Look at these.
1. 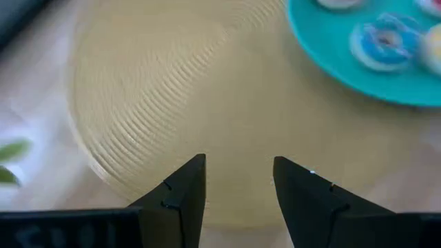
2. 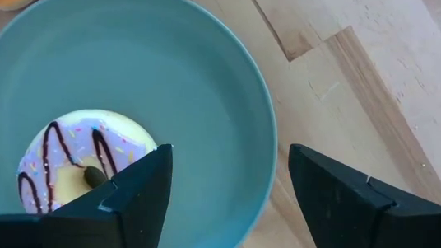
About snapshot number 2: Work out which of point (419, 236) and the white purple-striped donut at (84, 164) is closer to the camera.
Going with point (419, 236).
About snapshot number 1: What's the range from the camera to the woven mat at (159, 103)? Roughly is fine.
I'd estimate 213 mm.
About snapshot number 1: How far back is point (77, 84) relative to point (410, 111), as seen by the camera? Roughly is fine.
About 47 mm further away.
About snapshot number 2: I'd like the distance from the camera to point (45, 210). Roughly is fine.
It's roughly 147 mm from the lens.
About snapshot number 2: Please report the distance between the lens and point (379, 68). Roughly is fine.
Point (379, 68) sits about 169 mm away.
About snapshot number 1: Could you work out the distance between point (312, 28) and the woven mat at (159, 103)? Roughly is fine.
They're about 159 mm apart.
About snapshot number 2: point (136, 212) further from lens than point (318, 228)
no
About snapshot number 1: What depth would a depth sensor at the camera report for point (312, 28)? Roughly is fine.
Maybe 204 mm.
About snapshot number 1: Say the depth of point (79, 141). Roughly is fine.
Depth: 210 mm.
